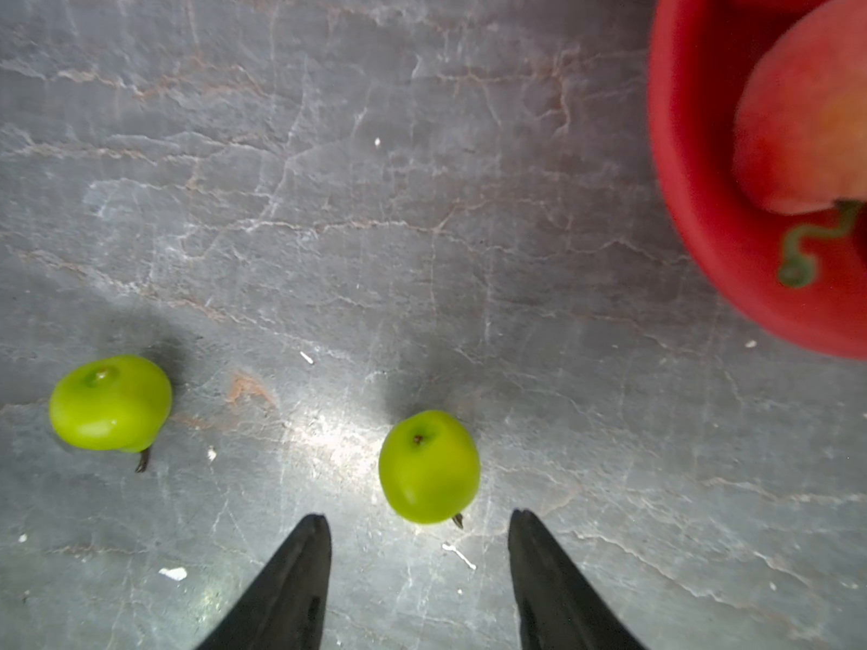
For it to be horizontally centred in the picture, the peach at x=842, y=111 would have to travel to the left.
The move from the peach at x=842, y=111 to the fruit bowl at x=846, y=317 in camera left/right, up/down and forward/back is 0.2 in to the right, 1.5 in down and 0.1 in forward.
